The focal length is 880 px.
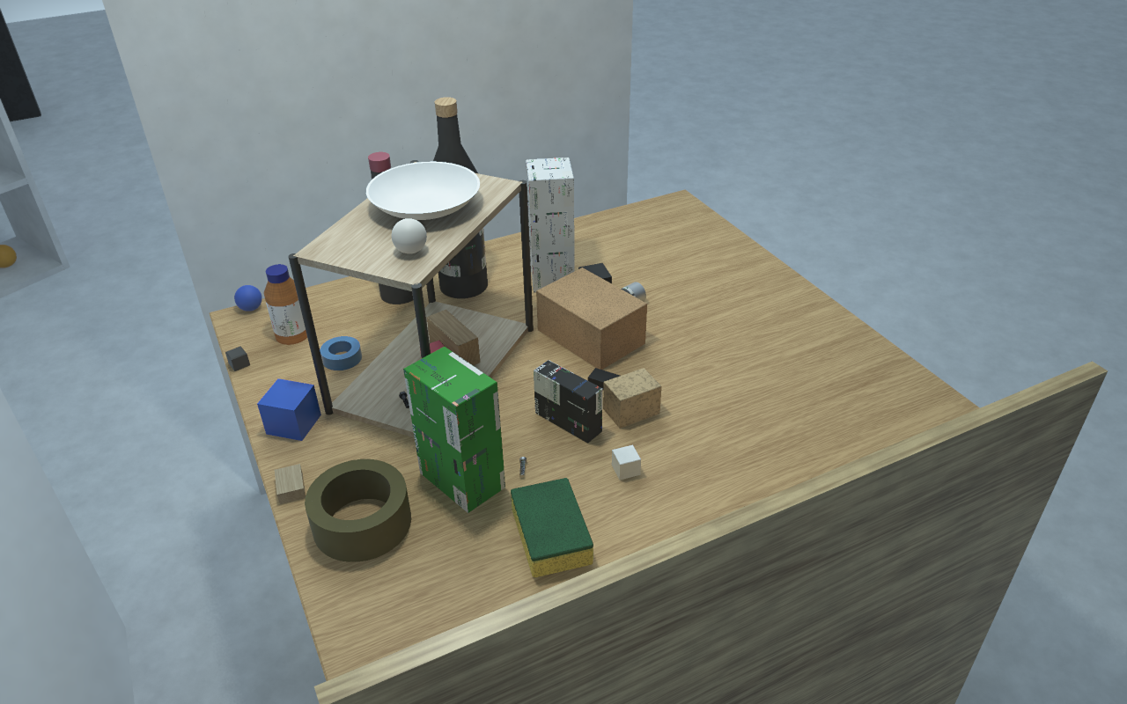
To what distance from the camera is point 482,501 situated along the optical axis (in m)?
1.022

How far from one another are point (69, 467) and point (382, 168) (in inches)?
48.04

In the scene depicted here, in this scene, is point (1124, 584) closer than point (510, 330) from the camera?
No

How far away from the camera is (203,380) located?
86.29 inches

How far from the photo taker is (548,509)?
0.971 meters

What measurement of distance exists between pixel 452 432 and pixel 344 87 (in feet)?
2.615

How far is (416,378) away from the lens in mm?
955

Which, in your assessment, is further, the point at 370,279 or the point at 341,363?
the point at 341,363

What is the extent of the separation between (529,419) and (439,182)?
32.6 centimetres

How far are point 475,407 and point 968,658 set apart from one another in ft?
2.848

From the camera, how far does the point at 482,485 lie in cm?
100.9

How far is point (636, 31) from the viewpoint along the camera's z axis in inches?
169.21

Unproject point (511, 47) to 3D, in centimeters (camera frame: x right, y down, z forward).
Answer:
(-9.2, -54.7, 158.4)

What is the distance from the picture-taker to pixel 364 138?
155.1 cm

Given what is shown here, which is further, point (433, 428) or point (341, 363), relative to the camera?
point (341, 363)

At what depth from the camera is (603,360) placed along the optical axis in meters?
1.211

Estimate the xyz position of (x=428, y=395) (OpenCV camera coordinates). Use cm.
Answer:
(-14.6, 4.7, 95.1)

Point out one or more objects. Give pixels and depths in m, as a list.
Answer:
- block [290,484]: 1.032 m
